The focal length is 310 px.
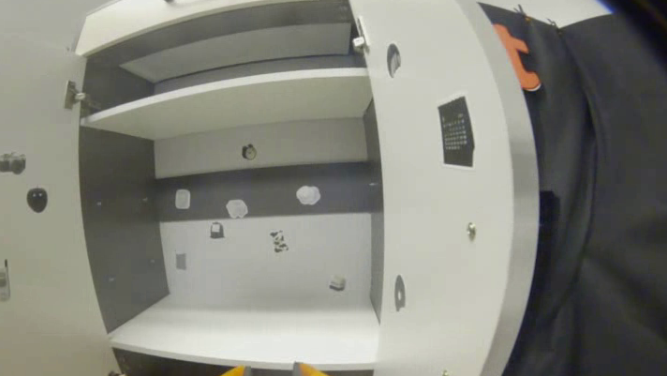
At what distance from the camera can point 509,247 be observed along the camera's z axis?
0.354 feet

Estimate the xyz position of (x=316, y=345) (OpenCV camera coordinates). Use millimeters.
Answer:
(-18, 287, 428)

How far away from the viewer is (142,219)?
0.532m

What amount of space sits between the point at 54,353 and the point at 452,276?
1.624ft

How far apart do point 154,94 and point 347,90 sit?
1.506 feet

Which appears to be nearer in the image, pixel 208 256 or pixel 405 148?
pixel 405 148

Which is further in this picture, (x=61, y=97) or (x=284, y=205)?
(x=284, y=205)

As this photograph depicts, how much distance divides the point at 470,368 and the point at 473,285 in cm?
4.9

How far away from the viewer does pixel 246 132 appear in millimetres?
607

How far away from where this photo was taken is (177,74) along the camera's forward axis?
57.6cm

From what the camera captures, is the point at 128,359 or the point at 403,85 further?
the point at 128,359

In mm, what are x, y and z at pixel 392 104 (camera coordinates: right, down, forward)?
(63, -97, 294)

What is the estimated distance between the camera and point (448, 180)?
176 mm

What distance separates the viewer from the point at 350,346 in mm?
425

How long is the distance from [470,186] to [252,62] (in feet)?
1.945

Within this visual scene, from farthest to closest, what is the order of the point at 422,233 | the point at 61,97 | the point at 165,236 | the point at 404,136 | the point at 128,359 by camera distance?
the point at 165,236
the point at 128,359
the point at 61,97
the point at 404,136
the point at 422,233

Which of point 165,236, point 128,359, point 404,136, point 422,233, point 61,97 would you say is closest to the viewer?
point 422,233

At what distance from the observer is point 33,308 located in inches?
8.28

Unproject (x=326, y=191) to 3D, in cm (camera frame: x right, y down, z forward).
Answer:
(-1.4, 0.8, 62.0)

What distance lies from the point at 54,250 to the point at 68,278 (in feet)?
0.188

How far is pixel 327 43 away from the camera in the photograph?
0.545 meters

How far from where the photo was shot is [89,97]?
37.0 centimetres
